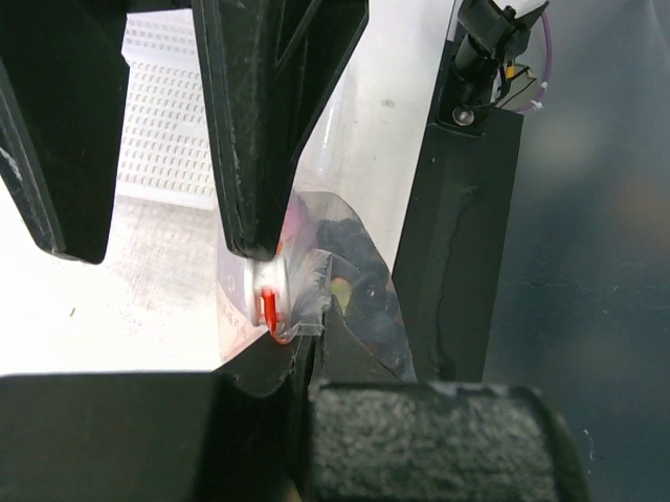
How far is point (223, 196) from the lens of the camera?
0.085m

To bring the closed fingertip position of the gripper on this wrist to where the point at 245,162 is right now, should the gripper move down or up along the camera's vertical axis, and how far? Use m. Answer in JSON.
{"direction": "up", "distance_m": 0.035}

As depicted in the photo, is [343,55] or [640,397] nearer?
[343,55]

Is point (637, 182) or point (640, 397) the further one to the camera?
point (637, 182)

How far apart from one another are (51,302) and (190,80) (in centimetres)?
32.6

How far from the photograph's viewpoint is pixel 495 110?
0.581m

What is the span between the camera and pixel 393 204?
53.2cm

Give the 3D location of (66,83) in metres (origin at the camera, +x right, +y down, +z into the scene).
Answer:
(-0.063, -0.041, 0.096)

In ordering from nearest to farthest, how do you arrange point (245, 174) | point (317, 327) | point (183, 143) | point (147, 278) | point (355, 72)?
point (245, 174) < point (317, 327) < point (147, 278) < point (183, 143) < point (355, 72)

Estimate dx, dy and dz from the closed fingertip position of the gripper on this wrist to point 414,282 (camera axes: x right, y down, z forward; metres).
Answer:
(0.105, 0.016, 0.359)

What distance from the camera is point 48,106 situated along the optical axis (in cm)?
9.1

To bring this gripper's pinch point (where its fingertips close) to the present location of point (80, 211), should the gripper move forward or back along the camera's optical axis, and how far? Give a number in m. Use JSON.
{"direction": "back", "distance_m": 0.049}

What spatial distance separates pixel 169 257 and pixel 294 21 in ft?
1.459

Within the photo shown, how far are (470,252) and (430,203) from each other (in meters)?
0.081

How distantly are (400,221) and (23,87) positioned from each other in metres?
0.468

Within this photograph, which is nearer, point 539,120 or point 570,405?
point 570,405

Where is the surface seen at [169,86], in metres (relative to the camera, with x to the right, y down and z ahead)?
(-0.217, -0.224, 0.540)

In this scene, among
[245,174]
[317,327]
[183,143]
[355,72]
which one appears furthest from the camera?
[355,72]

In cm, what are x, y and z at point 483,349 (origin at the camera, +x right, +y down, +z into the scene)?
(18.2, 11.4, 49.6)

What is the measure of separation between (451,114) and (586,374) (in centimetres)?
37.7

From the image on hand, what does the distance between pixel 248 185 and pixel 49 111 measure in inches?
1.99

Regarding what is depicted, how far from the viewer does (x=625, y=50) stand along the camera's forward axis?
24.64 inches

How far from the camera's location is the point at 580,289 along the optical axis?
52.6 cm

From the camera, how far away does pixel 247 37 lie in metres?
0.073

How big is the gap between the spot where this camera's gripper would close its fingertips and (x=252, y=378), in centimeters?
7.5

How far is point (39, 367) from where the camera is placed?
44.6cm

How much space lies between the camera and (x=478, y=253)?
1.725 ft
